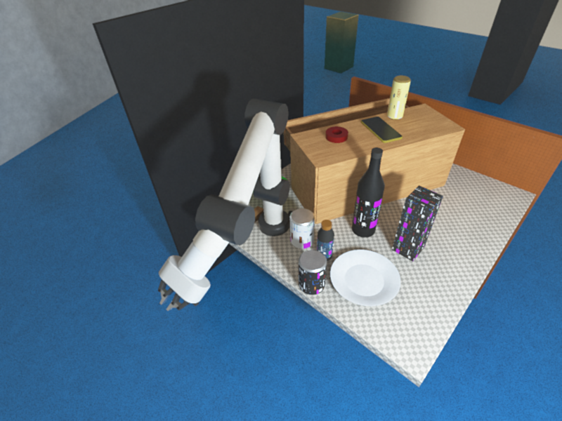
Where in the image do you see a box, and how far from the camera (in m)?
(416, 222), 0.929 m

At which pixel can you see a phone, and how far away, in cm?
[381, 129], 111.8 cm

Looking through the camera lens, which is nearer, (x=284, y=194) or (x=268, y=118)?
(x=268, y=118)

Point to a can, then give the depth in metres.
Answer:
[398, 97], 1.119 metres

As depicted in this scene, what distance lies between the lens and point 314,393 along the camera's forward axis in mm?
1366

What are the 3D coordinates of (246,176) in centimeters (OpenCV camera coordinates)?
(-7.1, -7.0, 70.7)

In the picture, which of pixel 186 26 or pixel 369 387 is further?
pixel 369 387

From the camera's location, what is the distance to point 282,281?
3.289 ft

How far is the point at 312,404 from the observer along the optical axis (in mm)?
1338

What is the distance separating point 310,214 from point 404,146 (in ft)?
1.192

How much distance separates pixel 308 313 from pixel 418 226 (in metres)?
0.860

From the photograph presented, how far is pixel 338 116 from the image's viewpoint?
127.9 centimetres

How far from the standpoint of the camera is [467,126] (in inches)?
49.30

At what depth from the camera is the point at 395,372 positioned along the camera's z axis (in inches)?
55.62

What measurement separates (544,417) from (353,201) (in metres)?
1.092

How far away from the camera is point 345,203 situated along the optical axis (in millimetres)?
1133

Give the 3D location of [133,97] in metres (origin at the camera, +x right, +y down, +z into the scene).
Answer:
(-0.475, -0.364, 1.113)

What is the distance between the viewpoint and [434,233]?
109.6 cm

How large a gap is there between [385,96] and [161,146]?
2.990 ft
